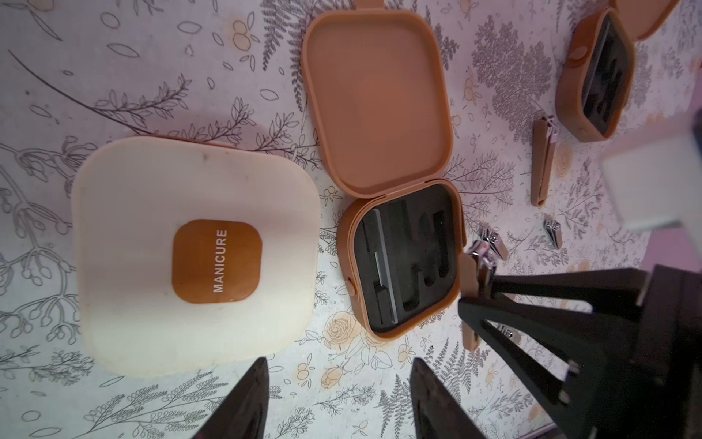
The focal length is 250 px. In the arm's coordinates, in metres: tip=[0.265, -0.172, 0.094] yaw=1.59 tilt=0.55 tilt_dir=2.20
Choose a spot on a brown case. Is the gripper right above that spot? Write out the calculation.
Brown case: pixel (632, 28)
Spot straight below the gripper: (300, 304)
Offset right in the image ≈ 0.374 m
Offset up in the image ≈ 0.217 m
Image right, in the arm's axes = (cos(yaw), sin(yaw)) = (cos(1.59), sin(1.59)) = (-0.019, 1.000)
Image up, in the arm's axes = (-sin(yaw), cos(yaw)) = (-1.000, -0.019)
Move = offset right × image right + offset up × image up = 0.374 × (-0.019, 1.000) + 0.217 × (-1.000, -0.019) = (-0.224, 0.370) m
New position = tip + move = (0.265, -0.172) + (-0.224, 0.370) = (0.041, 0.198) m
Length of the move = √((-0.224)² + 0.370²) = 0.433 m
Lined up (within 0.02 m)? 0.433 ≥ 0.02, so no
